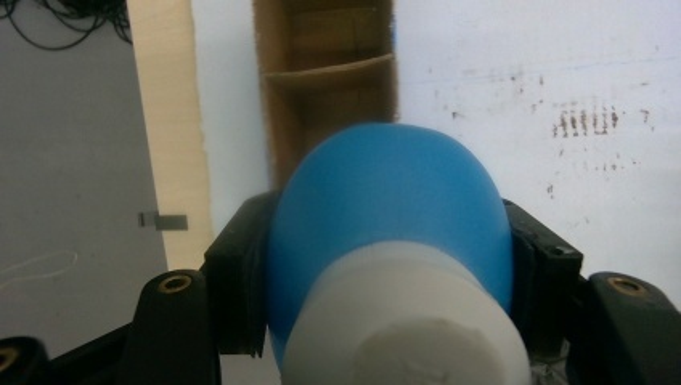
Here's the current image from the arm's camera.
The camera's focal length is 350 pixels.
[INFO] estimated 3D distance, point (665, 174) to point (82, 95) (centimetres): 148.4
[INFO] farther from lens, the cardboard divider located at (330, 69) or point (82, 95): point (82, 95)
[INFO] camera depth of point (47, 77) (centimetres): 115.8
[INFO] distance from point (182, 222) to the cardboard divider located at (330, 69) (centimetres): 32.8
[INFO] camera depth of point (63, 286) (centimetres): 125.7
